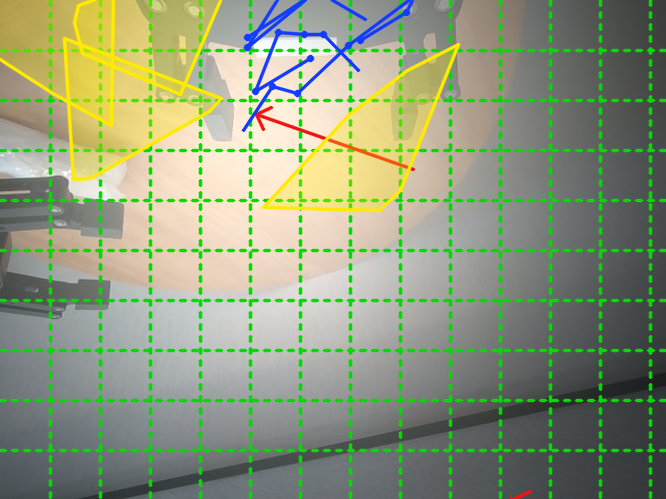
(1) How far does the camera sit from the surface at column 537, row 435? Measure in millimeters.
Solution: 384
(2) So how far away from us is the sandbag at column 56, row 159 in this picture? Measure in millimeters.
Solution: 358
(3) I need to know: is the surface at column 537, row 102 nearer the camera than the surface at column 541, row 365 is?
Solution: No.
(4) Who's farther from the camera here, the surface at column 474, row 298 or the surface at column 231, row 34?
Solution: surface at column 474, row 298
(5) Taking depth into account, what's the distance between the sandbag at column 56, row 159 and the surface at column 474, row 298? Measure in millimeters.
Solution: 464
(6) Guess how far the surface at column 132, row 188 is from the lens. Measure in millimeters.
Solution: 434
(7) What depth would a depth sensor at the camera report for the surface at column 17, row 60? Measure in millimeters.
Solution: 318
